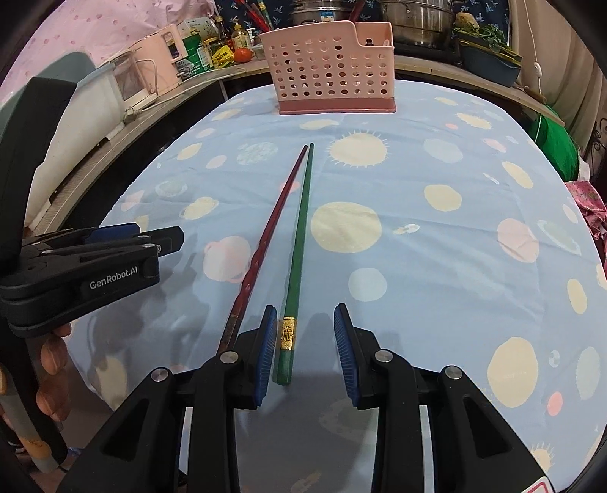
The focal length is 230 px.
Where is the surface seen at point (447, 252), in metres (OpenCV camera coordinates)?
(0.099, -0.002, 0.143)

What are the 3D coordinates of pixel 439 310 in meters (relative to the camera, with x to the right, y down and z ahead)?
(0.082, 0.033, 0.123)

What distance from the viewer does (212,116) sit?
40.7 centimetres

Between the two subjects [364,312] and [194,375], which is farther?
[364,312]

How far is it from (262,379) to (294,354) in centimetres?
5.3

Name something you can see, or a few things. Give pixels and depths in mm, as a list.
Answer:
- blue planet-print tablecloth [436,242]: 150 mm
- green chopstick [299,235]: 173 mm
- pink perforated utensil basket [330,64]: 240 mm
- red chopstick [265,242]: 173 mm

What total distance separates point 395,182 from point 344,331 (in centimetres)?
14.9

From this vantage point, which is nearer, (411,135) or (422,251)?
(422,251)

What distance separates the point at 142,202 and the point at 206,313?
214 mm

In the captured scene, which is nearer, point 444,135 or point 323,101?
point 444,135

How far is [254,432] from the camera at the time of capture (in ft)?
0.33

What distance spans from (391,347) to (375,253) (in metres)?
0.06

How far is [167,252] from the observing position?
140mm

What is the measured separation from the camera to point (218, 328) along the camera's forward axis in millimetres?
141

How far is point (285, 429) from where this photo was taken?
0.10m

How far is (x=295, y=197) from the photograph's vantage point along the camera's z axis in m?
0.20

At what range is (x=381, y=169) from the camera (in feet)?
0.67

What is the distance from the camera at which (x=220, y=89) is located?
22.30 inches
